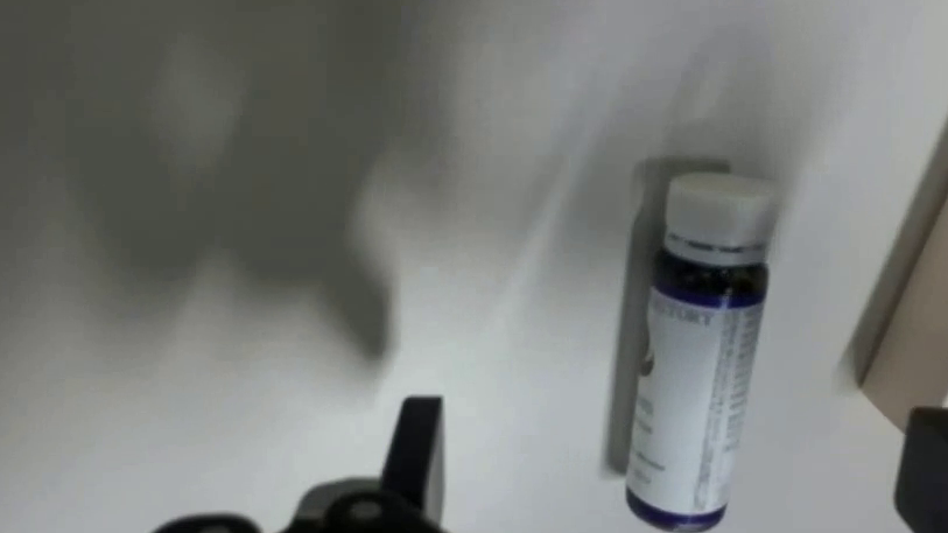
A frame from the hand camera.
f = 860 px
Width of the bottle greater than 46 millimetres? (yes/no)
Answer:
no
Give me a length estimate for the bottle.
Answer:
The length of the bottle is about 85 millimetres.
